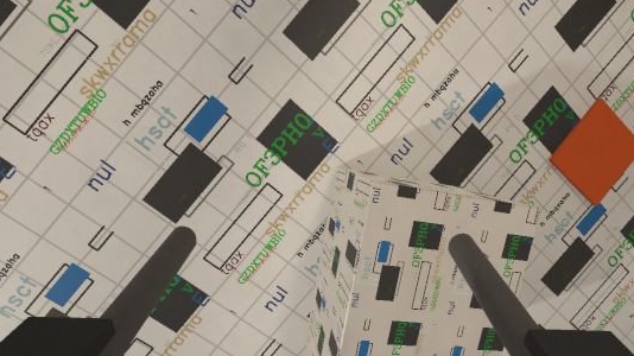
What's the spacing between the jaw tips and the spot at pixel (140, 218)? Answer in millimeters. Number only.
198

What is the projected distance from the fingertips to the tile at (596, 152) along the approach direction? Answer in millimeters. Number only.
199

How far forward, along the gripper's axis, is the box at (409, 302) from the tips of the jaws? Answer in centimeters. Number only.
4.8

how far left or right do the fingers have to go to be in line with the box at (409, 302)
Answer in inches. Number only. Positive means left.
-2.0

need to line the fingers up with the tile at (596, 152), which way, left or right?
right

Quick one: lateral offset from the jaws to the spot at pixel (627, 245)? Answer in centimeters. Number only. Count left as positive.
-32.0

